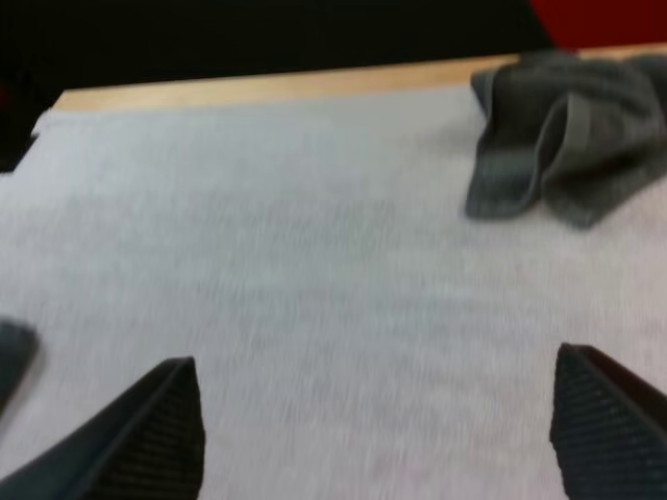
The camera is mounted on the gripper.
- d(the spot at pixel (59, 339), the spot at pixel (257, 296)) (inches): 8.2
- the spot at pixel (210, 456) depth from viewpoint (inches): 19.2
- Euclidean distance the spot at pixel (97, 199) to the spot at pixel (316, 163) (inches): 10.5
